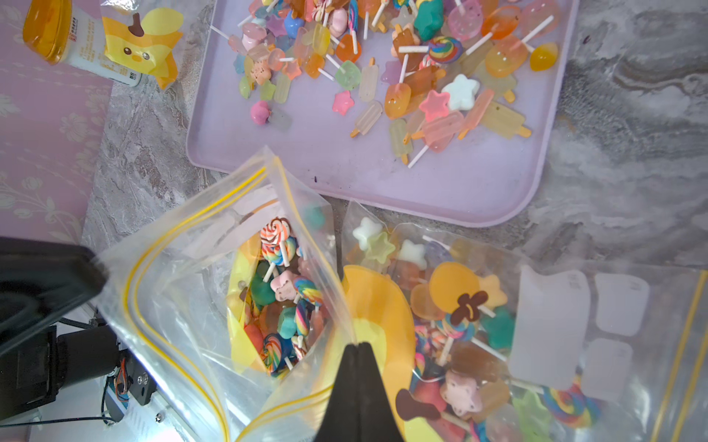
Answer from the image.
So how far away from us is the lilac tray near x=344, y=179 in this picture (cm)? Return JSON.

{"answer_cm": 22.2}

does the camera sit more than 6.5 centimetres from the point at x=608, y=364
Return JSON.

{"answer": true}

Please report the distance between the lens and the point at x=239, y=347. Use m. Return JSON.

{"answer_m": 0.214}

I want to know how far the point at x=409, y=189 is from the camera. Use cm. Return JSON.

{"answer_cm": 19.4}

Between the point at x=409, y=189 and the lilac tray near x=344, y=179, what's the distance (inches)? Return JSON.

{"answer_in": 2.3}

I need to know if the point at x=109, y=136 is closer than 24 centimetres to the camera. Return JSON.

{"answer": false}

